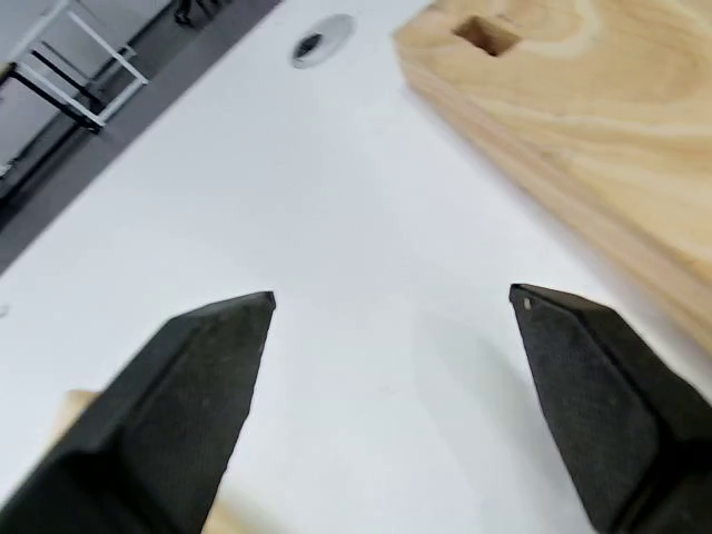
**From the board @ (579, 122), how far is the surface at (364, 394)?**
134 millimetres

**Kindly provide the distance between the surface at (401, 357) and the surface at (597, 235).**
87 millimetres

**Quick one: the board @ (579, 122) or the surface at (660, 324), which is farther out from the camera?**
The board @ (579, 122)

**Quick check: how far is the surface at (612, 344) from the surface at (487, 181)?**
114 millimetres

